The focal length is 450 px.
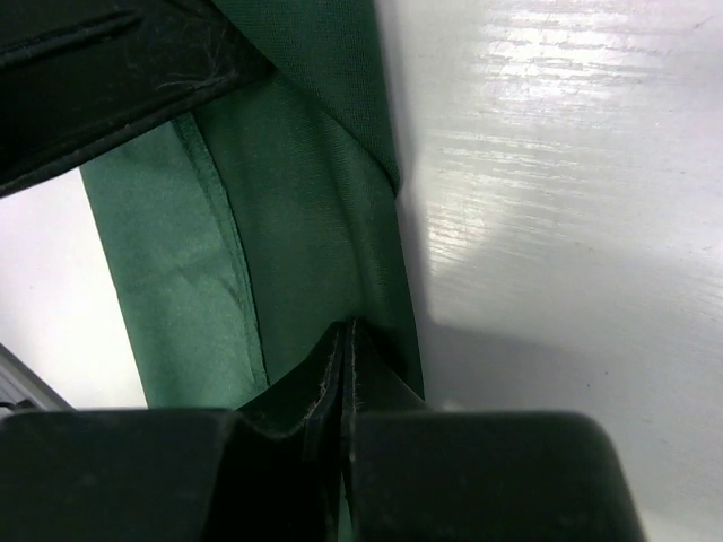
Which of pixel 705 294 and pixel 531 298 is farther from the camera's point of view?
pixel 531 298

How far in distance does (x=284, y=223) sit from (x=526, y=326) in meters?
0.080

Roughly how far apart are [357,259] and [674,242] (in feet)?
0.256

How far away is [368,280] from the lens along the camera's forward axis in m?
0.132

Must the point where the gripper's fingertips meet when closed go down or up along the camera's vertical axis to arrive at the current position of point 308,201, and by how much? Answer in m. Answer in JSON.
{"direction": "up", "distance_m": 0.041}

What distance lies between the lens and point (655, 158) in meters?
0.089

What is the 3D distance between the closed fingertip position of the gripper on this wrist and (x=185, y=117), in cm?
9.3

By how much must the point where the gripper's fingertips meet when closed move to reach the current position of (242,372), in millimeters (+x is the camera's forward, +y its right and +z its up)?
(34, -45, -21)

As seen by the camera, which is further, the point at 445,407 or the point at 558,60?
the point at 445,407

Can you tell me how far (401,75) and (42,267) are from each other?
333mm

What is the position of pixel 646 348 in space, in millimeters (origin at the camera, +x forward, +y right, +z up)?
(102, 65, -17)

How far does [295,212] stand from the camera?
0.141 m

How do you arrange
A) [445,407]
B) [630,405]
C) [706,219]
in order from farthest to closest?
[445,407], [630,405], [706,219]

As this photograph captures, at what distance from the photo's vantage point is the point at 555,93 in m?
0.096

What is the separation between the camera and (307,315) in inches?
6.00

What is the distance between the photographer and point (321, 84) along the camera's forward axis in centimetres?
11.7

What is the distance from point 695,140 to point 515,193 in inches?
1.42

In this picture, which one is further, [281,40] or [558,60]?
[281,40]

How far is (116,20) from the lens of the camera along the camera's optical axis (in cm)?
10.2

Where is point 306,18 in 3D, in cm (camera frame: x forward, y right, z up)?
(11.3, -1.4, 6.5)

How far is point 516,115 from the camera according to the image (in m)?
0.102

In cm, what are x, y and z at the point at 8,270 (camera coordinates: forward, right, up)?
(38.8, -31.2, 0.3)

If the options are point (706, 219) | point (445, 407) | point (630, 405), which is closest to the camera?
point (706, 219)

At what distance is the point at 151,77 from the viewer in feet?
0.357

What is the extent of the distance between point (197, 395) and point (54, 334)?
24.2 cm

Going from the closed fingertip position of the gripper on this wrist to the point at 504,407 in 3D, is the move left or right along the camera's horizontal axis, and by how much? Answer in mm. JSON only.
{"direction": "right", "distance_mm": 46}

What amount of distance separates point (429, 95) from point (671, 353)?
0.083 m
